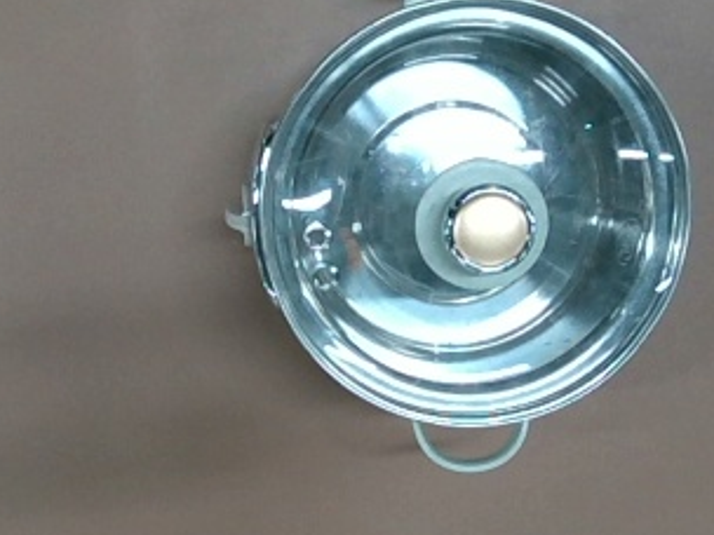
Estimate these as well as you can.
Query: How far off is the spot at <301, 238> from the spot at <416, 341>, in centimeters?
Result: 10.5
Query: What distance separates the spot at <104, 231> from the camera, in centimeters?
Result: 63.3
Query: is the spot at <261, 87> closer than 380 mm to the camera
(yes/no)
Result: No.
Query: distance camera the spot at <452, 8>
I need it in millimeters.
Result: 503
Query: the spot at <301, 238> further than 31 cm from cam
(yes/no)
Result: Yes.
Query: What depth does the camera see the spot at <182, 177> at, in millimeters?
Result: 629
